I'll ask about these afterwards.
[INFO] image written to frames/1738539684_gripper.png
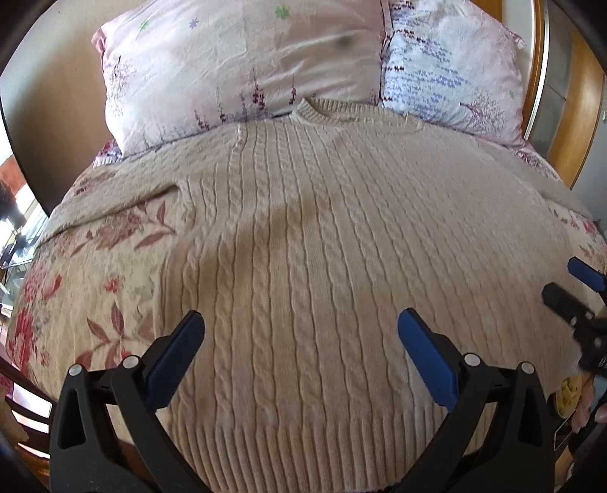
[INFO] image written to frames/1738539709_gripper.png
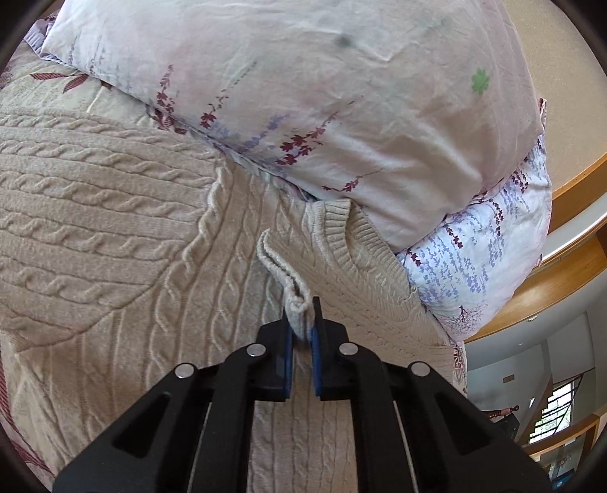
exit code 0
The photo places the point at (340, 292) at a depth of 196 millimeters.
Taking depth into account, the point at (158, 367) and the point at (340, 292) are 152 millimeters apart.
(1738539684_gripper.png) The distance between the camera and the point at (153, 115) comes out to 285 millimeters.
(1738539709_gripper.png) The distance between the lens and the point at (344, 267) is 215 millimeters.
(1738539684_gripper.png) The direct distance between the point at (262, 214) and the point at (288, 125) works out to 213 millimeters.
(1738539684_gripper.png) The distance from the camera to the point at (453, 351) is 68 millimeters.
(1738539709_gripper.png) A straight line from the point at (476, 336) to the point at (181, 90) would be 1911 millimeters long.
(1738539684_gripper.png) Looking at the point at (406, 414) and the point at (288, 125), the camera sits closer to the point at (406, 414).
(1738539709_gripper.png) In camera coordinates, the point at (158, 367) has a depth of 78 millimeters.
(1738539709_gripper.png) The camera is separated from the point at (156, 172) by 110 millimeters.
